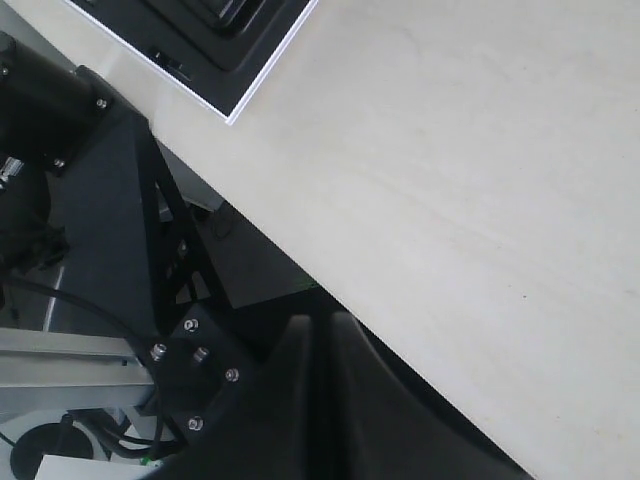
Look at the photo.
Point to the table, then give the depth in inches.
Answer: [460, 181], 13.2 in
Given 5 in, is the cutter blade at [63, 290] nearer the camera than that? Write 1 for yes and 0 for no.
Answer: I can't find the cutter blade in this picture.
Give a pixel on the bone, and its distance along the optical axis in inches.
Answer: I can't see the bone here.
